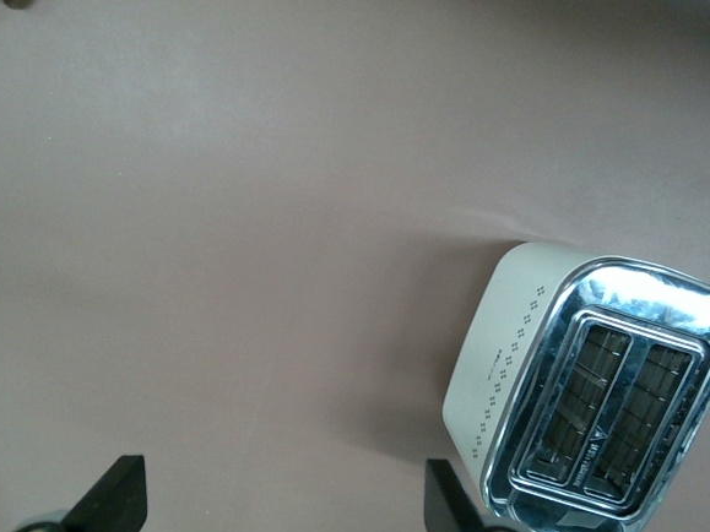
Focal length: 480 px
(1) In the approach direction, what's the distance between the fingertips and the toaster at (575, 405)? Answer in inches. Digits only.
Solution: 9.3
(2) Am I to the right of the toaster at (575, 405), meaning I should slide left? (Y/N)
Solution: N.
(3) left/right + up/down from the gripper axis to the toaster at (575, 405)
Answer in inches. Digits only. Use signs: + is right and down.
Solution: [9.2, 2.5]
